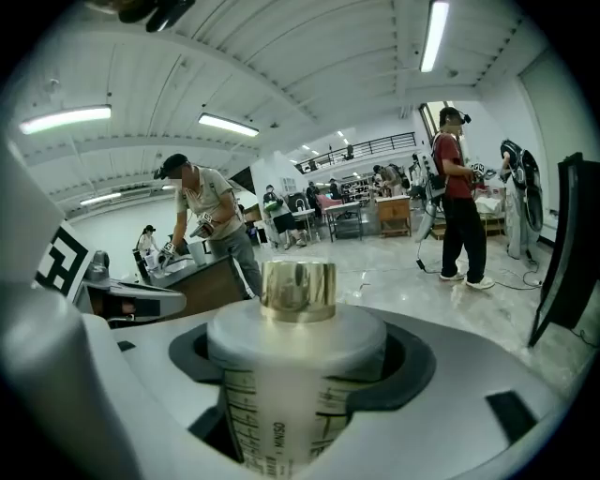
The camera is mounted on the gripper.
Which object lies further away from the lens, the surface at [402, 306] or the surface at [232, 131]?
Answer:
The surface at [232, 131] is deeper.
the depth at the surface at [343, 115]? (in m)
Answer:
I'd estimate 2.52m.
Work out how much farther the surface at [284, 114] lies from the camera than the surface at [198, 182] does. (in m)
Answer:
The surface at [284, 114] sits 1.38m further back.
